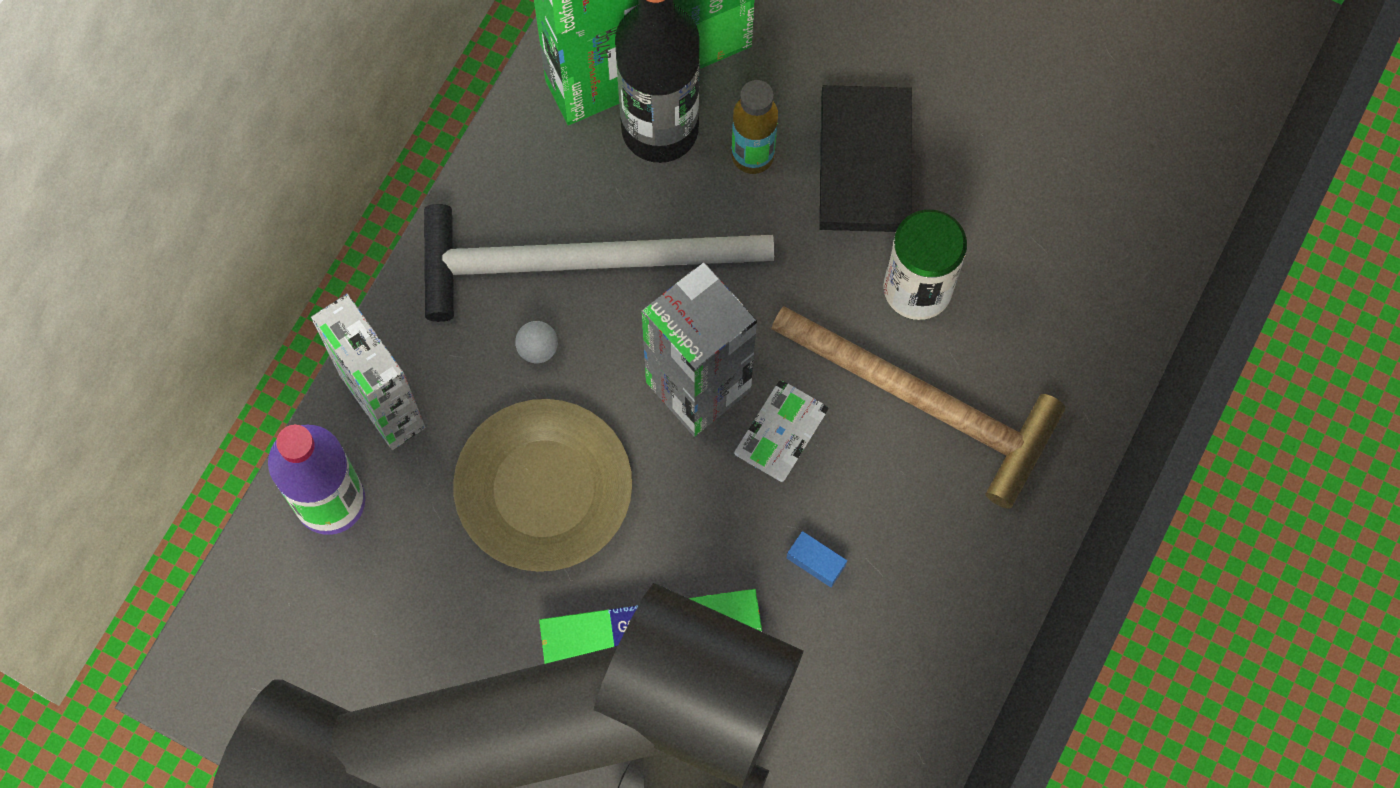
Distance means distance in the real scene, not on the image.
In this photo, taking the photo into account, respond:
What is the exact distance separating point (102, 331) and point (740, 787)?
4.060ft

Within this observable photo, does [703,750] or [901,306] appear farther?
[901,306]

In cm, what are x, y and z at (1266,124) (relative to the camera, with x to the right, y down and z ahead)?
(55.6, -26.4, 212.9)

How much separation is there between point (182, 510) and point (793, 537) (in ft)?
3.795

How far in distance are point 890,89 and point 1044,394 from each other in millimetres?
340

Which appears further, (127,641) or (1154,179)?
(127,641)

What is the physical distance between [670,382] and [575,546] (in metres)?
0.176

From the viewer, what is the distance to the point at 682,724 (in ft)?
4.471

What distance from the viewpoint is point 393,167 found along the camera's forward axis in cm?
301.5

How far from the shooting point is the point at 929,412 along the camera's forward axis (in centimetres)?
202.2

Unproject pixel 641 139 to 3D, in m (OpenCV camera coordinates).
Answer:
(-0.056, -0.243, 2.072)

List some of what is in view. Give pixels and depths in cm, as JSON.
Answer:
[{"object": "hammer", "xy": [938, 404], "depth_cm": 201.4}, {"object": "box", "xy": [865, 158], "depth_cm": 209.2}]

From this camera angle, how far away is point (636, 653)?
1.364 m

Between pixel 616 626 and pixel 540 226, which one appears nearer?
pixel 616 626

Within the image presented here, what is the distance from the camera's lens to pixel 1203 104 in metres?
2.136

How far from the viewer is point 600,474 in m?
2.010

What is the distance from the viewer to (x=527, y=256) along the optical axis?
205.6 cm

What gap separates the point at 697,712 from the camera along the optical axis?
1.358 metres
